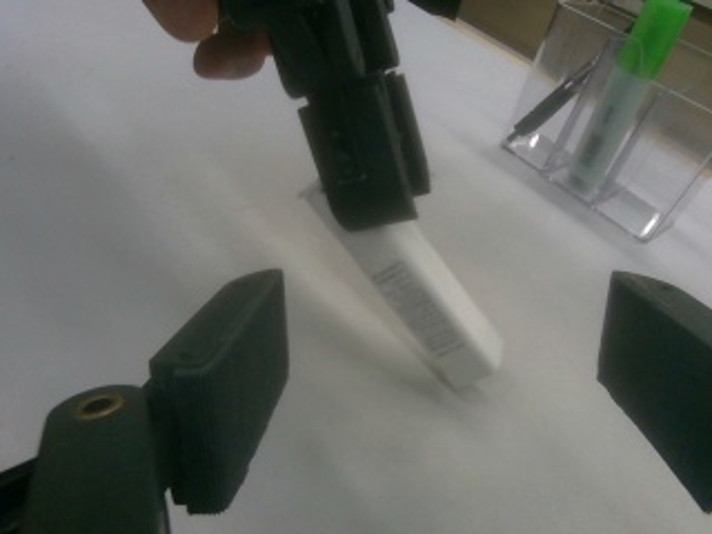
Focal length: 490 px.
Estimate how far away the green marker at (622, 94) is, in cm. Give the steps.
Actual size ≈ 2.3 cm
Opposite edges: (606, 86), (642, 104)
Size in the image = √((642 - 606)² + (104 - 86)²) = 40 px
Distance = focal length × actual size / size in the image = 490 × 2.3 / 40 = 28.2 cm
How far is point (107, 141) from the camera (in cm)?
24.6
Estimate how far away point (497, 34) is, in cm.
180.0
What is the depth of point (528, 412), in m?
0.188
